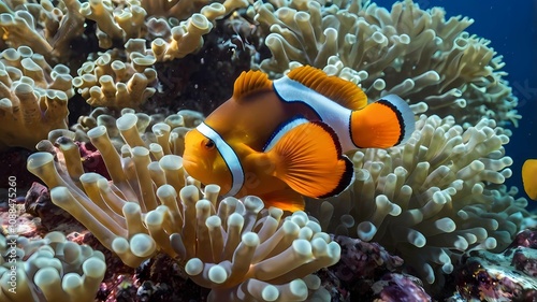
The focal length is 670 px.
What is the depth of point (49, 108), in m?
0.315
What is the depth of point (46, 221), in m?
0.281
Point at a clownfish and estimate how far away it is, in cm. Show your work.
Position in the image: (292, 137)
Edge pixels: (183, 158), (412, 113)
Apparent size = √((412 − 183)² + (158 − 113)²) = 233 px
Actual size ≈ 8.7 cm
Distance = focal length × actual size / apparent size = 670 × 8.7 / 233 = 25.0 cm
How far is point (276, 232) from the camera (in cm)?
23.4
